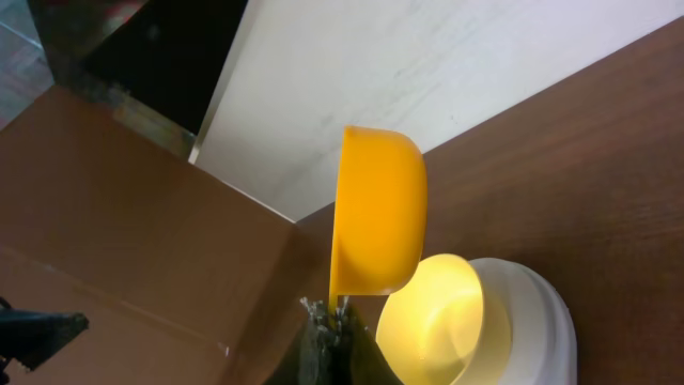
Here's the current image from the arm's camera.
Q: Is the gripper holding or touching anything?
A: Yes, its dark fingertips appear to be holding a smooth orange piece that looks like a cup or bowl seen from the side.
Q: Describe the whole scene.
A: The view is tilted, with dark gripper fingers at the bottom edge and a smooth orange piece rising above them. Behind it are a yellow cup-like or bowl-like object and a rounded white object on a brown surface. There is a large pale surface at the top and a dark area in the upper left.
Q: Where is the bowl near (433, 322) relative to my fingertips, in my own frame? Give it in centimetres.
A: 8.8 right, 17.6 down, 17.5 forward
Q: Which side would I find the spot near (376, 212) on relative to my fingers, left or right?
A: right
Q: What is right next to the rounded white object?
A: A yellow cup or bowl
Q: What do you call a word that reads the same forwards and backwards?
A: A palindrome
